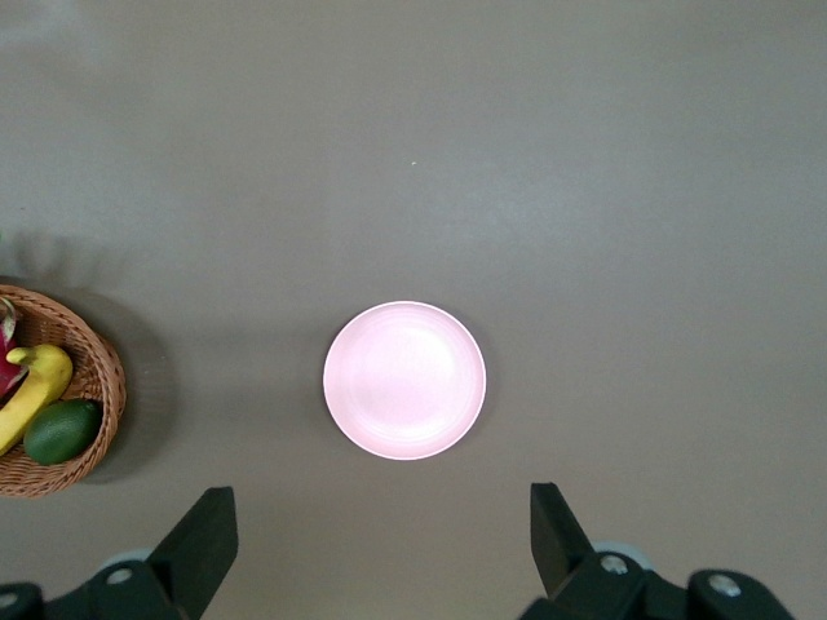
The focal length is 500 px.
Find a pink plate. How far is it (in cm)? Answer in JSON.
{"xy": [403, 367], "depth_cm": 62.2}
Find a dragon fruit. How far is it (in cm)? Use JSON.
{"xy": [13, 373], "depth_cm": 57.4}
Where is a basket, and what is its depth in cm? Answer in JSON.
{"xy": [44, 322], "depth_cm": 59.5}
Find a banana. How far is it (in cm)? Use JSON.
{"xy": [47, 380], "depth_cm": 57.6}
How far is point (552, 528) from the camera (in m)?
0.122
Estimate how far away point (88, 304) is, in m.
0.623
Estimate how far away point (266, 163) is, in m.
0.603
